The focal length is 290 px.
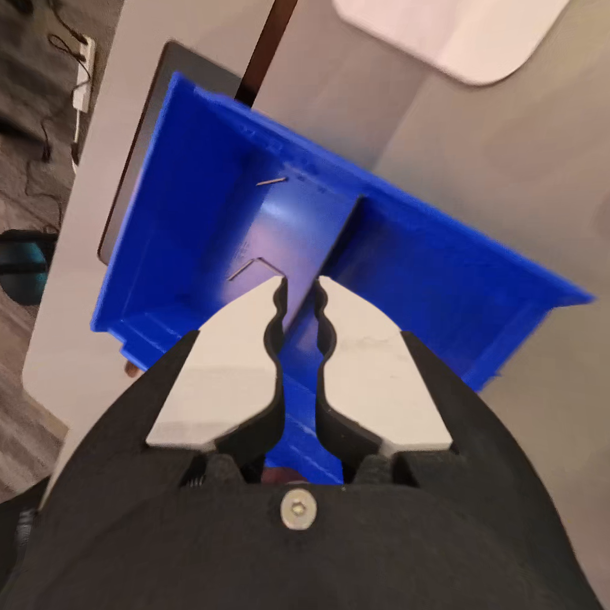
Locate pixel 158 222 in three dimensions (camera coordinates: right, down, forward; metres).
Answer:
(-0.125, -0.069, 0.247)

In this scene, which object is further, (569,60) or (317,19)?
(317,19)

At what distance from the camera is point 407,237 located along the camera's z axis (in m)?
0.26

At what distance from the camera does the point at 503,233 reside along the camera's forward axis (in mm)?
246

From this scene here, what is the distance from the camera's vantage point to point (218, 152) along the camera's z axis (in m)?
0.26

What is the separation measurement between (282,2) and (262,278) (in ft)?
0.81

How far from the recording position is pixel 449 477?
58 millimetres

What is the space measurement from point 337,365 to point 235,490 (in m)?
0.04

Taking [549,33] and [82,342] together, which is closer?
[549,33]

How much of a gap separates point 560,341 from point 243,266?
0.962 feet

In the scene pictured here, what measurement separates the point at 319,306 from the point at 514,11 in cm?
28.0

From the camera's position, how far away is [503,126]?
0.23 meters

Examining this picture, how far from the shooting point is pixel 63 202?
1.33m

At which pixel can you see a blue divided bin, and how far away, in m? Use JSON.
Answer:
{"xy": [162, 218], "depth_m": 0.249}

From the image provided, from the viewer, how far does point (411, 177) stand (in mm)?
257

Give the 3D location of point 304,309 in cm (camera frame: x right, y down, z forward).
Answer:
(-0.2, 0.4, 30.1)

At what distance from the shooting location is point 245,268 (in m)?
0.31
